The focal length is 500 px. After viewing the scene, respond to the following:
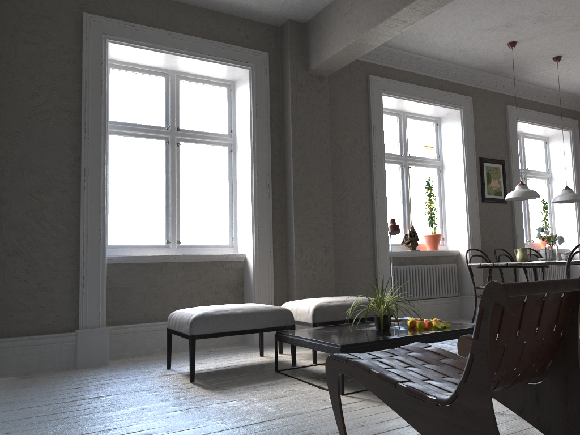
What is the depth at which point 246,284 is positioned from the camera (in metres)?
5.04

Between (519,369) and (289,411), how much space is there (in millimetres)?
1329

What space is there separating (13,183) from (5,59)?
990 millimetres

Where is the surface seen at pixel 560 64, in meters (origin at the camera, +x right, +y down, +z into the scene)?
(3.29, -2.02, 6.63)

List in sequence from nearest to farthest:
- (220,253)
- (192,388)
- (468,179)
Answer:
(192,388) < (220,253) < (468,179)

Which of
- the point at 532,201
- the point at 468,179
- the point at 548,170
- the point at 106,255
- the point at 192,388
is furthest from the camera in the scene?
the point at 532,201

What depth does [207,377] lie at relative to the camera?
3.55 meters

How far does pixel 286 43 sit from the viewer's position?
5.20 m

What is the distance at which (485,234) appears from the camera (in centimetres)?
675

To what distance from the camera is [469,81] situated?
6852 mm

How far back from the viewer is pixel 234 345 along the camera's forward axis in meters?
4.93

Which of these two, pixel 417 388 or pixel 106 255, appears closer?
pixel 417 388

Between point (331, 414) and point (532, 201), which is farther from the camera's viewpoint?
point (532, 201)

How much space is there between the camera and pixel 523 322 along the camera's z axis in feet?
5.53

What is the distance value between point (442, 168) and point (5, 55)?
5.23 metres

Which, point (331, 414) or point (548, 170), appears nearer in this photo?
point (331, 414)

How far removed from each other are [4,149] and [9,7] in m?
1.16

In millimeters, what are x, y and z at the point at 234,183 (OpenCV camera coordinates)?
(-812, -362, 5301)

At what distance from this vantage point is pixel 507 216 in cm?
703

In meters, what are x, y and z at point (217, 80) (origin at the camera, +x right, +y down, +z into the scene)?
(-1.00, -1.45, 5.30)

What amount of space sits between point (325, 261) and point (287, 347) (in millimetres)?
946

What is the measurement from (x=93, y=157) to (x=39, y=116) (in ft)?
1.68

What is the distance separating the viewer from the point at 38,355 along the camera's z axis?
3885 millimetres
